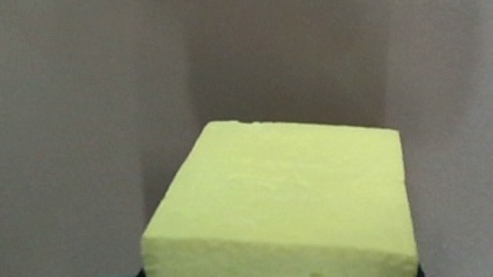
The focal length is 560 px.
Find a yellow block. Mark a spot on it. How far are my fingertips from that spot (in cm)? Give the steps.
Where the fingertips would meet: pixel (290, 269), depth ~ 16.4 cm
Yellow block: pixel (281, 253), depth ~ 11.3 cm
Forward = object depth - fingertip depth = 11.3 - 16.4 = -5.1 cm
Right of the fingertips ~ 0.1 cm
Down from the fingertips ~ -2.3 cm
Distance = sqrt(forward**2 + right**2 + down**2) = sqrt((-5.1)**2 + 0.1**2 + (-2.3)**2) = 5.6 cm
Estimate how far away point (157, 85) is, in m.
0.202
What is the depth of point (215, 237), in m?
0.113
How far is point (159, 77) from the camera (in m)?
0.201
